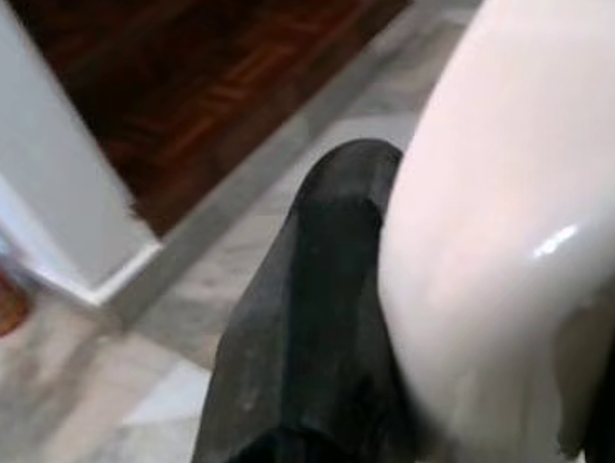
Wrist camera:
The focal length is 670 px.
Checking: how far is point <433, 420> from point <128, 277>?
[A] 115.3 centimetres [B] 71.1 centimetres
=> [A] 115.3 centimetres
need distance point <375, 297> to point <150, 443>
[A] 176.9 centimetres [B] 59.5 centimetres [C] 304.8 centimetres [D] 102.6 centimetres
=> [D] 102.6 centimetres
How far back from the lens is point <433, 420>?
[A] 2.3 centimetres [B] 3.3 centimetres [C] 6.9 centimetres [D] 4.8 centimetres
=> [C] 6.9 centimetres
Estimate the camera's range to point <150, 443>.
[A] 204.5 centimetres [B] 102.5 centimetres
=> [B] 102.5 centimetres
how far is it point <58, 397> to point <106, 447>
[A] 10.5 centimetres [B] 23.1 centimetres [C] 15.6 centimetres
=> [C] 15.6 centimetres
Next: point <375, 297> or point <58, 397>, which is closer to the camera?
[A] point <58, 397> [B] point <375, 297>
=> [B] point <375, 297>
